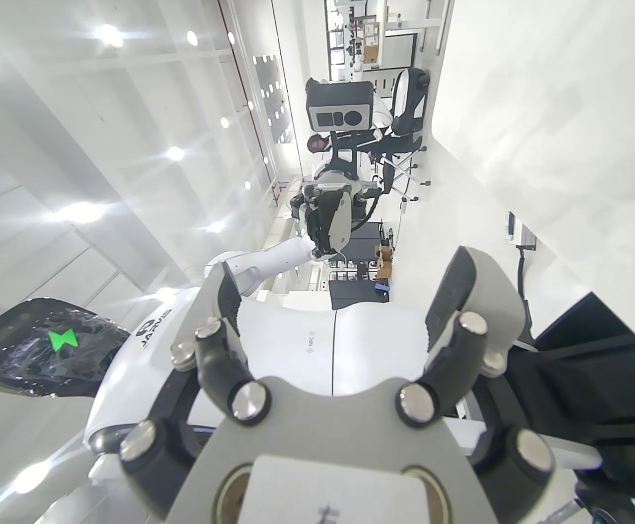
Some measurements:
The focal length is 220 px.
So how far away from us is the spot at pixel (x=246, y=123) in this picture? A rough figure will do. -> Roughly 6.00m from the viewpoint.
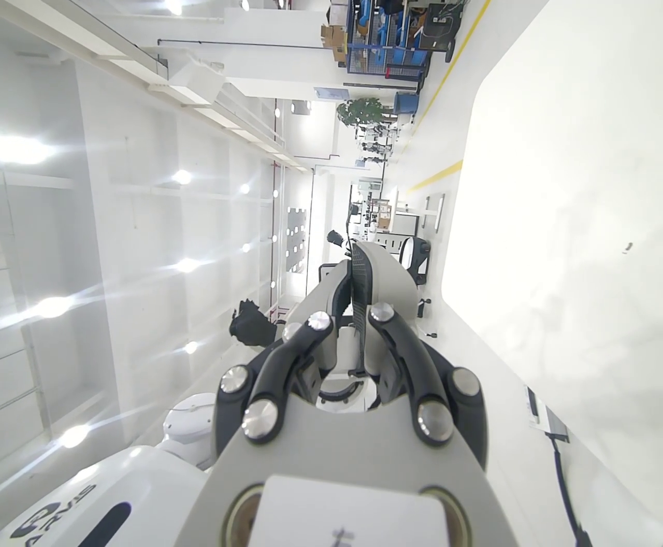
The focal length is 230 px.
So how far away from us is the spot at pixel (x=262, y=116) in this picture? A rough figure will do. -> Roughly 6.06m from the viewpoint.
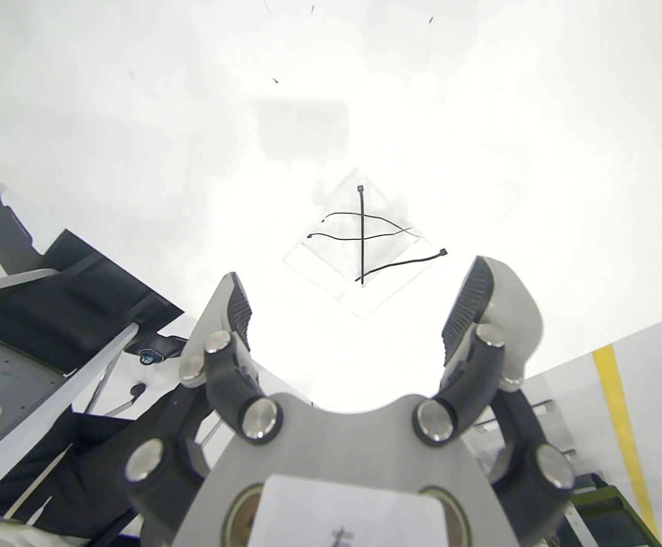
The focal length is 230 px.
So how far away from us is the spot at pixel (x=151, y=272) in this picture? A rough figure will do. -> Roughly 0.23m from the viewpoint.
